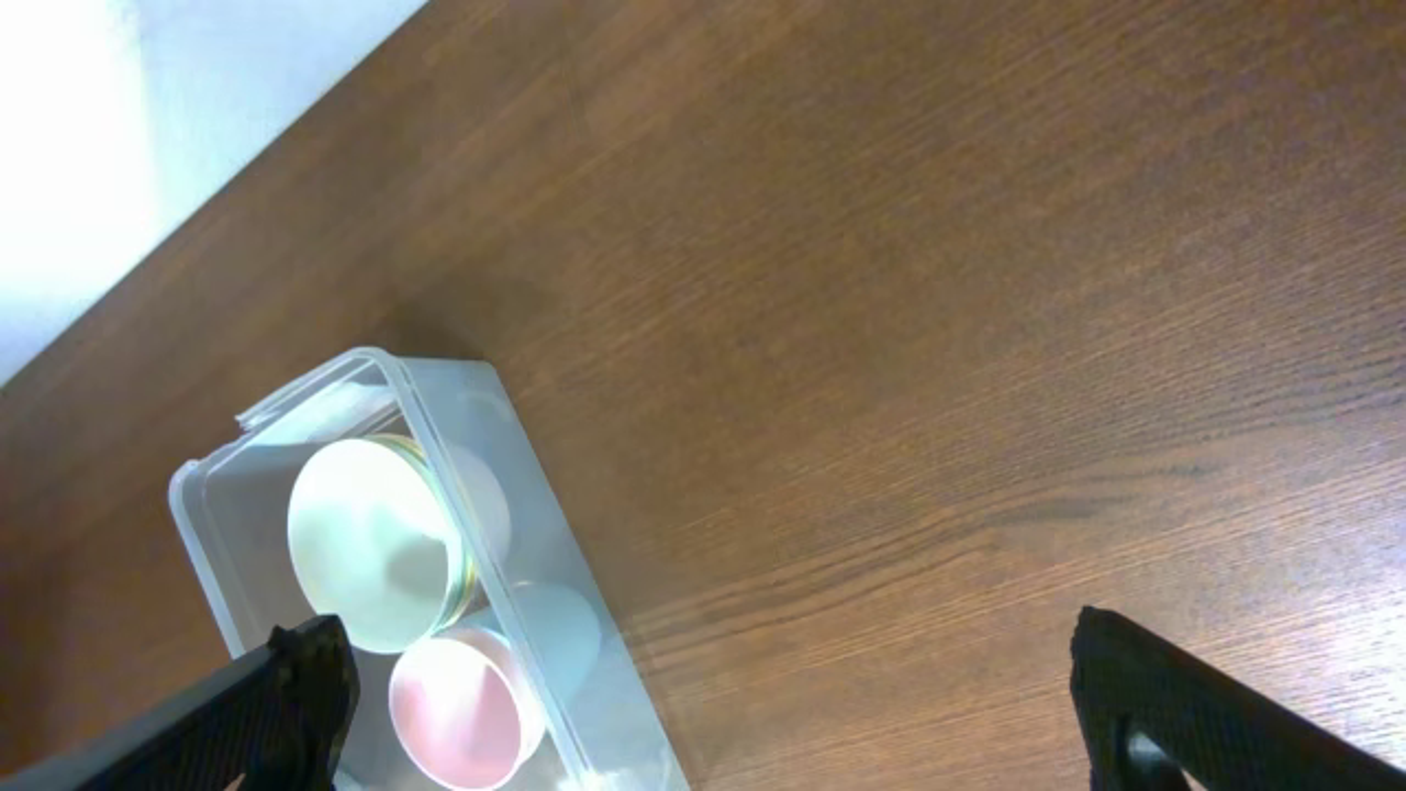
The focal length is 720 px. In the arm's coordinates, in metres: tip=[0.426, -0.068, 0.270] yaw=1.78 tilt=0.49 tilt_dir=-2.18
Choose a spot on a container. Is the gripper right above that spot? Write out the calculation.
Container: pixel (431, 403)
Spot straight below the gripper: (891, 426)
Gap right in the image ≈ -0.217 m
Gap up in the image ≈ 0.009 m
Image right, in the arm's axes = (cos(yaw), sin(yaw)) = (cos(1.78), sin(1.78)) = (-0.208, 0.978)
Image up, in the arm's axes = (-sin(yaw), cos(yaw)) = (-0.978, -0.208)
Move = gap right × image right + gap up × image up = -0.217 × (-0.208, 0.978) + 0.009 × (-0.978, -0.208) = (0.036, -0.214) m
Target = tip + move = (0.426, -0.068) + (0.036, -0.214) = (0.462, -0.282) m
Distance to move = √(0.036² + (-0.214)²) = 0.217 m
Lined up (within 0.02 m)? 0.217 ≥ 0.02, so no
